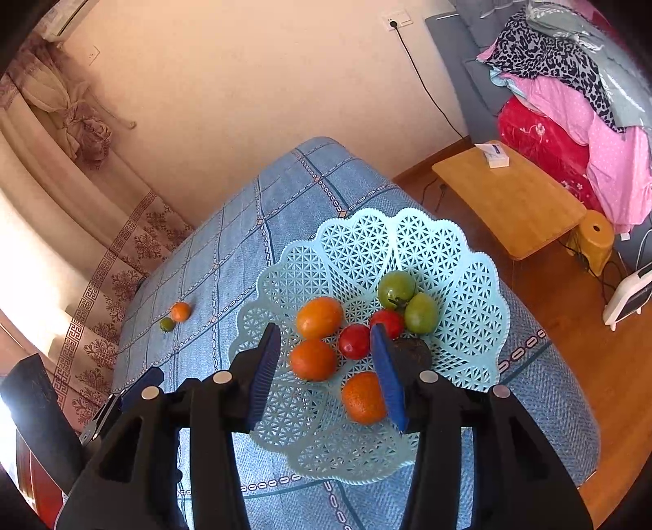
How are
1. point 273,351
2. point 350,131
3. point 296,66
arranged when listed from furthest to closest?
1. point 350,131
2. point 296,66
3. point 273,351

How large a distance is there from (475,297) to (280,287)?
174mm

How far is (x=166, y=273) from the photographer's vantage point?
1.979 feet

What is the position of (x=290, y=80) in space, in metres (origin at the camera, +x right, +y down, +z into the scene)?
(-0.150, -0.866, 0.919)

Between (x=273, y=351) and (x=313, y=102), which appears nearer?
(x=273, y=351)

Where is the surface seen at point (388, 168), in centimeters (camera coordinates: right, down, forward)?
(37.6, -56.8, 133.4)

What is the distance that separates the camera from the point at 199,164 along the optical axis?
108.1 centimetres

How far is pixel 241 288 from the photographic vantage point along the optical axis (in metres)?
0.36

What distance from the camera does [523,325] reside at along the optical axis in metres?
0.14

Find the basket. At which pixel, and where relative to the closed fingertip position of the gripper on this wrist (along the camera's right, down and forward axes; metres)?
[480, 286], offset (0.107, -0.024, 0.019)

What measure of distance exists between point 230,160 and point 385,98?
0.86 meters

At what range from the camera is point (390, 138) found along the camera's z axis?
47.66 inches

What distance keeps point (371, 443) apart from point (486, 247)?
39.26 inches

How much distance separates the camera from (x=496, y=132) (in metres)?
0.96

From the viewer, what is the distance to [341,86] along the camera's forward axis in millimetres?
981

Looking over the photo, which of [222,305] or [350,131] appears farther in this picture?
[350,131]

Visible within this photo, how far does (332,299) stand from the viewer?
220 mm

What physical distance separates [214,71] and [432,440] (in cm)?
130.5

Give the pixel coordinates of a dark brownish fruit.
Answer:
[412,352]
